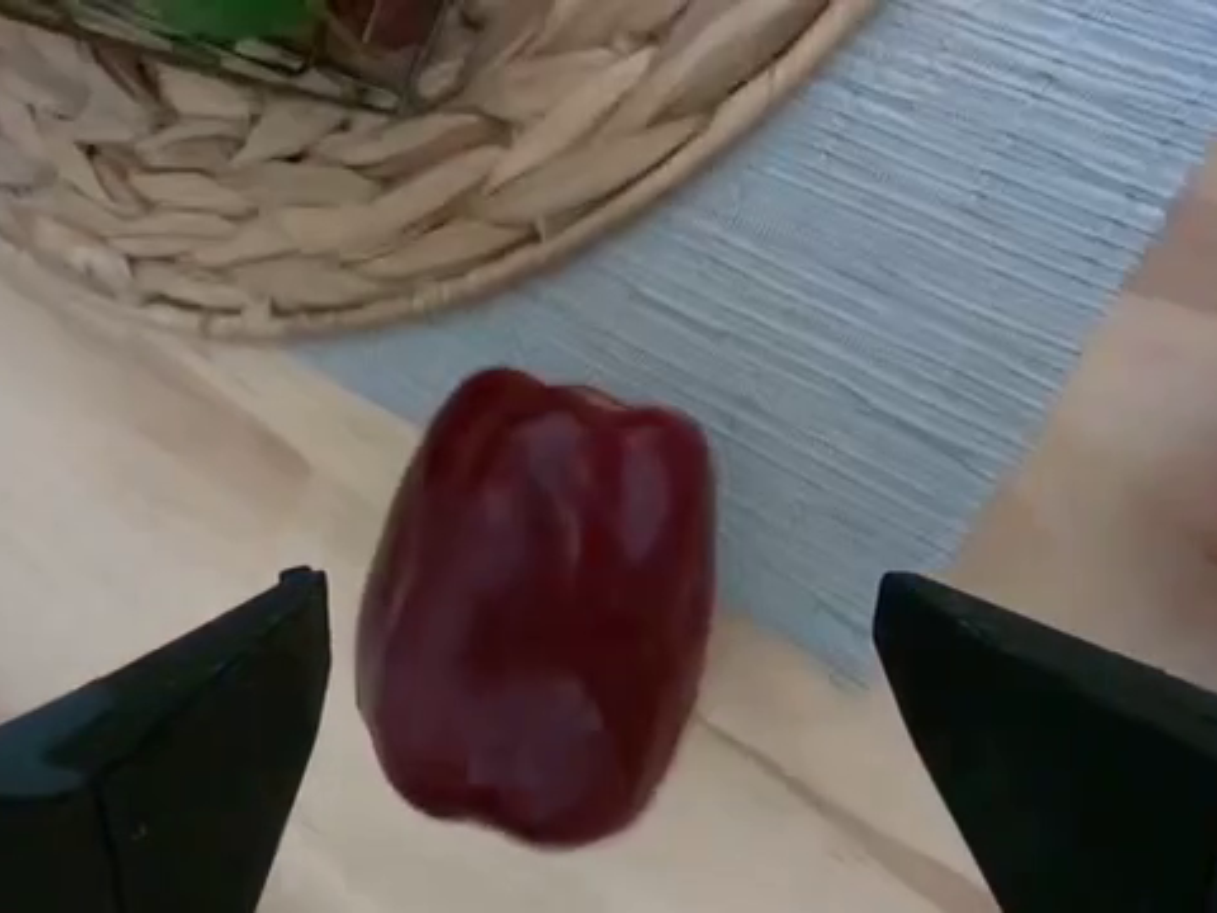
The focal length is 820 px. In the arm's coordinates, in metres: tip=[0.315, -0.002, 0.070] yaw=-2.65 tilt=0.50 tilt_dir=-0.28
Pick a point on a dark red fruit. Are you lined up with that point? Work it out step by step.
Dark red fruit: at (541, 604)
Spot straight below the gripper: (665, 574)
Gap right in the picture ≈ -0.018 m
Gap up in the picture ≈ -0.005 m
Picture right, in the arm's axes = (cos(yaw), sin(yaw)) = (cos(-2.65), sin(-2.65)) = (-0.882, -0.472)
Picture up, in the arm's axes = (-sin(yaw), cos(yaw)) = (0.472, -0.882)
Move = gap right × picture right + gap up × picture up = -0.018 × (-0.882, -0.472) + (-0.005) × (0.472, -0.882) = (0.014, 0.013) m
Goal = tip + move = (0.315, -0.002) + (0.014, 0.013) = (0.329, 0.011) m
Distance to move = √(0.014² + 0.013²) = 0.019 m
Lined up (within 0.02 m)? 0.019 < 0.02, so yes
